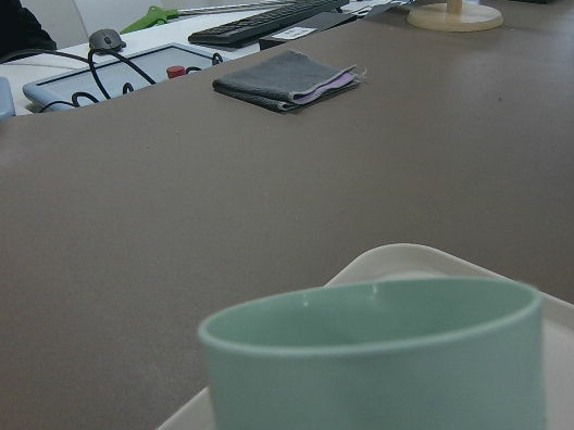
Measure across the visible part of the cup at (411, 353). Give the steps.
Actual size ≈ 12.1 cm
Edges: (204, 353), (541, 353)
Size in the image = 541 − 204 = 337 px
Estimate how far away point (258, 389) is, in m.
0.153
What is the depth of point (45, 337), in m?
0.258
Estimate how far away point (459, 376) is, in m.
0.151
